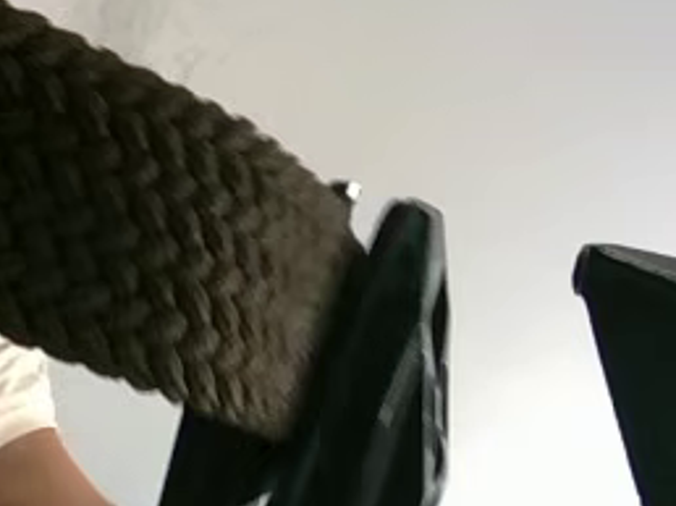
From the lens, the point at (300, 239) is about 109 mm away.
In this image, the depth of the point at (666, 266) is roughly 97 mm.
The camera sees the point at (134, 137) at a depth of 94 mm.
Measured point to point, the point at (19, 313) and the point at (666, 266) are 59 mm apart.
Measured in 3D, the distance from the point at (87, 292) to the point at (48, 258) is 5 mm.
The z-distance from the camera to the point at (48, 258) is 93 mm.
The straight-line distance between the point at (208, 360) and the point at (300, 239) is 16 mm.
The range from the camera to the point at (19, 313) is 94 mm.
